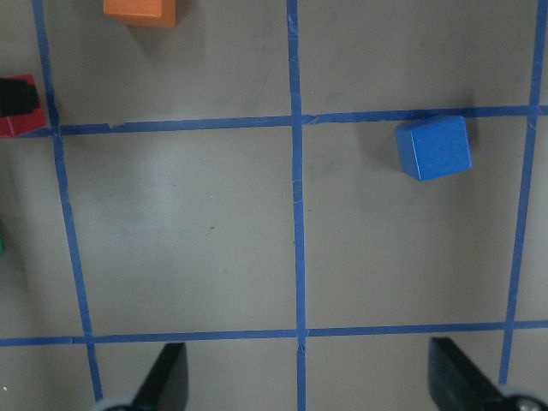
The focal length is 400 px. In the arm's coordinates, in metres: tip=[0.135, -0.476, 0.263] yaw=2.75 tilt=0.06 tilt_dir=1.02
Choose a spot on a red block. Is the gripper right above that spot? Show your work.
Red block: pixel (14, 126)
Spot straight below the gripper: (289, 217)
Gap right in the image ~ -0.245 m
Gap up in the image ~ 0.100 m
Image right, in the arm's axes = (cos(yaw), sin(yaw)) = (cos(2.75), sin(2.75)) = (-0.924, 0.382)
Image up, in the arm's axes = (-sin(yaw), cos(yaw)) = (-0.382, -0.924)
Move = gap right * image right + gap up * image up = -0.245 * (-0.924, 0.382) + 0.100 * (-0.382, -0.924) = (0.188, -0.186) m
Goal = tip + move = (0.135, -0.476) + (0.188, -0.186) = (0.323, -0.662) m
Distance to move = sqrt(0.188**2 + (-0.186)**2) = 0.264 m
Lined up (within 0.02 m)? 0.264 >= 0.02, so no
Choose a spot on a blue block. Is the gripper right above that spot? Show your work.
Blue block: pixel (432, 145)
Spot straight below the gripper: (289, 217)
Gap right in the image ~ 0.127 m
Gap up in the image ~ 0.074 m
Image right, in the arm's axes = (cos(yaw), sin(yaw)) = (cos(2.75), sin(2.75)) = (-0.924, 0.382)
Image up, in the arm's axes = (-sin(yaw), cos(yaw)) = (-0.382, -0.924)
Move = gap right * image right + gap up * image up = 0.127 * (-0.924, 0.382) + 0.074 * (-0.382, -0.924) = (-0.146, -0.020) m
Goal = tip + move = (0.135, -0.476) + (-0.146, -0.020) = (-0.011, -0.496) m
Distance to move = sqrt((-0.146)**2 + (-0.020)**2) = 0.147 m
Lined up (within 0.02 m)? 0.147 >= 0.02, so no
